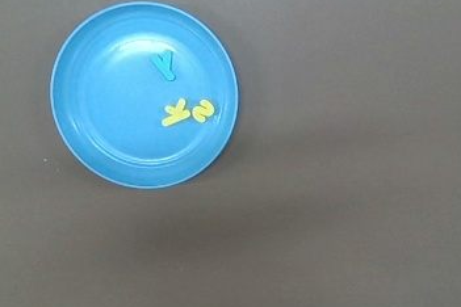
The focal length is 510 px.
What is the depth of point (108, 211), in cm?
59.0
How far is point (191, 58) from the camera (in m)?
0.546
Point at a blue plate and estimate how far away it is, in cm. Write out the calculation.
Pixel: (143, 78)
Opposite edges: (51, 95), (237, 95)
Size in the image = 237 − 51 = 186 px
Real size ≈ 19.7 cm
Depth = focal length × real size ÷ size in the image = 510 × 19.7 ÷ 186 = 54.0 cm
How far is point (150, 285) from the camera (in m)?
0.613
